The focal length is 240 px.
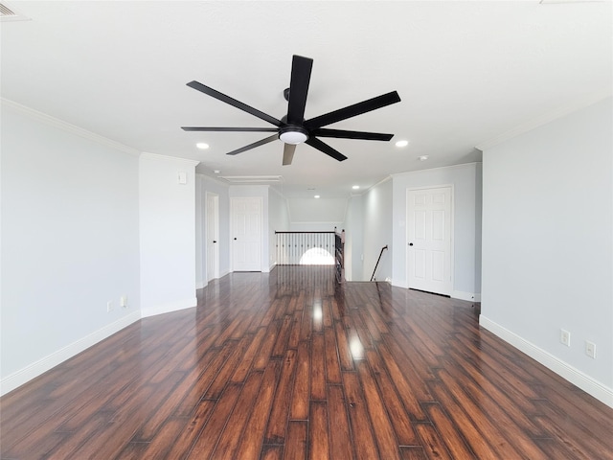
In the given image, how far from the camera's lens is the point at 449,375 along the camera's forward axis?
219 cm

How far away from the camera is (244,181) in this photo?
20.0 ft

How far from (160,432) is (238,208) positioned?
18.4 feet

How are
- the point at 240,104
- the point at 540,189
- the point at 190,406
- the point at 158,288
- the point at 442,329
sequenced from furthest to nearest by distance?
1. the point at 158,288
2. the point at 442,329
3. the point at 540,189
4. the point at 190,406
5. the point at 240,104

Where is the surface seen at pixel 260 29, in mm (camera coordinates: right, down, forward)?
(-251, -1084, 1290)

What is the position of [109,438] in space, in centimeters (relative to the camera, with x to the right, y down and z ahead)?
(-130, 137, 157)

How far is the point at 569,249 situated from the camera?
2188 mm

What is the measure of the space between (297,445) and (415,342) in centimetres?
184

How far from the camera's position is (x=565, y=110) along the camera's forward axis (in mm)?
2186

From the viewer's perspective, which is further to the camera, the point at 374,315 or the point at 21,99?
the point at 374,315

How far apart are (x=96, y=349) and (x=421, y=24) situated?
4114mm

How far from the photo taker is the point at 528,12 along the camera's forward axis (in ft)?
3.96

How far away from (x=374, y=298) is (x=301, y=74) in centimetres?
402

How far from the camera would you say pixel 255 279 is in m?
5.96

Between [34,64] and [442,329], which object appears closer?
[34,64]

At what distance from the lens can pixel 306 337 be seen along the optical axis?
9.53 feet

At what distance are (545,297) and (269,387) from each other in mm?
2834

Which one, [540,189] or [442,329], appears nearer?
[540,189]

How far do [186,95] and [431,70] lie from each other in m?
1.86

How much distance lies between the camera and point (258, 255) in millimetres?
6805

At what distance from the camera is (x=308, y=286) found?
532cm

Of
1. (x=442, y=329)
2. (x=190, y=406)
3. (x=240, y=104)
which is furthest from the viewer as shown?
(x=442, y=329)

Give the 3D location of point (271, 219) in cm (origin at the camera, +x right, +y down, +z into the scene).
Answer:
(-105, -30, 718)
